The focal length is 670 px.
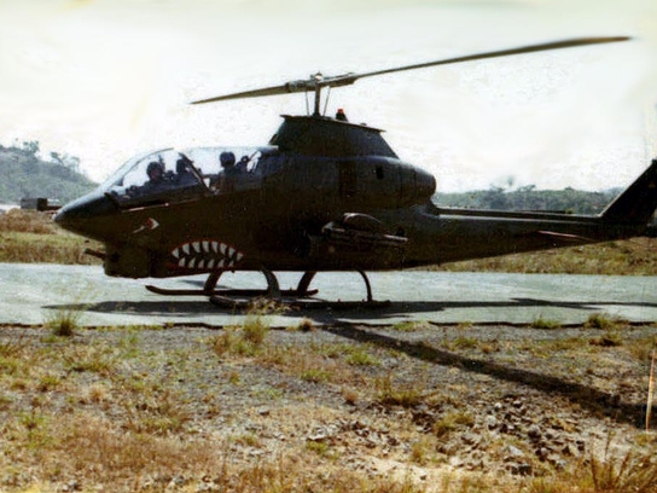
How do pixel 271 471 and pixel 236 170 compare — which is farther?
pixel 236 170

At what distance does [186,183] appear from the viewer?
38.9 feet

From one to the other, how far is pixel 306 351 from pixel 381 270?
6.29 m

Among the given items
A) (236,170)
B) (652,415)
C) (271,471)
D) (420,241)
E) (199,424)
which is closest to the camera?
(271,471)

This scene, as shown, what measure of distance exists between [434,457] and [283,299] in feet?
27.4

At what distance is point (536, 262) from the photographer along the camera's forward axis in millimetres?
31774

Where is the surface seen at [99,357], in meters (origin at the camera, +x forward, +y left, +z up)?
(7.20, 2.44, -1.18)

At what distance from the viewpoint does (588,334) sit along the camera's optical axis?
11203 mm

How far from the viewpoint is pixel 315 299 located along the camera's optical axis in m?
14.0

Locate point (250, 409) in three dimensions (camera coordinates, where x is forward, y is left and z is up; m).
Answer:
(5.97, 0.69, -1.44)

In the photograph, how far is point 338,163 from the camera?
13272mm

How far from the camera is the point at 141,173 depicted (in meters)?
11.5

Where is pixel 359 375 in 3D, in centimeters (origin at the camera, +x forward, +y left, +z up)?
(752, -34, -144)

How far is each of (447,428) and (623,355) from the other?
4846 mm

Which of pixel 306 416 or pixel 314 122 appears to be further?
pixel 314 122

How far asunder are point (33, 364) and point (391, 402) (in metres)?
3.61

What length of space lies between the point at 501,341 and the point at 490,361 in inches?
62.8

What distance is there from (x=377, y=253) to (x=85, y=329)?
665 cm

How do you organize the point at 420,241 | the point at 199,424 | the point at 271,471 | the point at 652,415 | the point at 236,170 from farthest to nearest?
the point at 420,241, the point at 236,170, the point at 652,415, the point at 199,424, the point at 271,471

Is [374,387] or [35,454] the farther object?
[374,387]

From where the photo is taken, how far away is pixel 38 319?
31.1 feet

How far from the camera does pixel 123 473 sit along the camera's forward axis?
4404 mm

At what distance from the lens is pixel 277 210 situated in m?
12.8
